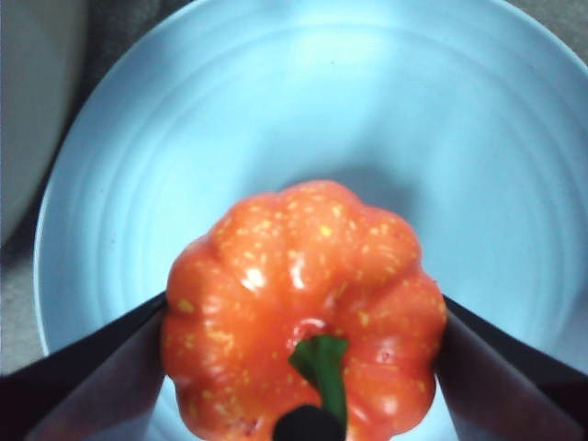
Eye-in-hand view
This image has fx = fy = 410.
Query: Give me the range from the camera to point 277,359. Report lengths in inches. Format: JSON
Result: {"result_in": 4.0}
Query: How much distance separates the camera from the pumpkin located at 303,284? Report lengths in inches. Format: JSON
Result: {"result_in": 3.9}
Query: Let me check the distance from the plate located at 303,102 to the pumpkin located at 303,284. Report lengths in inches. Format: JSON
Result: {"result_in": 3.2}
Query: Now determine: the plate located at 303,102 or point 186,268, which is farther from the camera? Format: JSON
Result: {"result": "plate located at 303,102"}
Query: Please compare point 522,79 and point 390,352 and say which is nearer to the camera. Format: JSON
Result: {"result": "point 390,352"}
